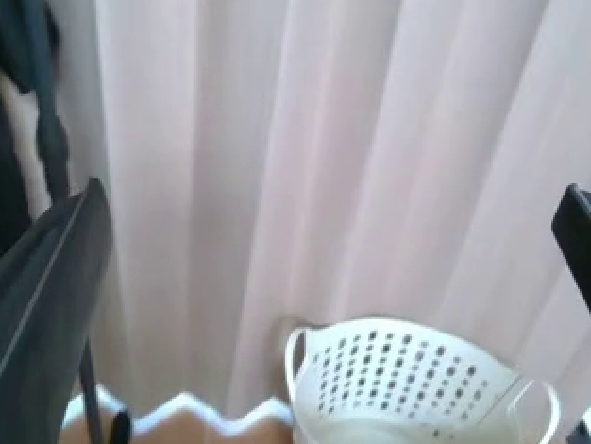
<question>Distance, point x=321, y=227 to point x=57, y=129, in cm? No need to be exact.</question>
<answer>48</answer>
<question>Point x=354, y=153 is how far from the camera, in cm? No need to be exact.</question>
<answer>91</answer>
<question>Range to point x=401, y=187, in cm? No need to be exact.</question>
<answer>95</answer>
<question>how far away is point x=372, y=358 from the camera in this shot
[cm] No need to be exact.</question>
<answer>119</answer>
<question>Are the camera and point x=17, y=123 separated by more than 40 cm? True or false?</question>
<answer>True.</answer>
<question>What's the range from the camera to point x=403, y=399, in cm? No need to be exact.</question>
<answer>122</answer>
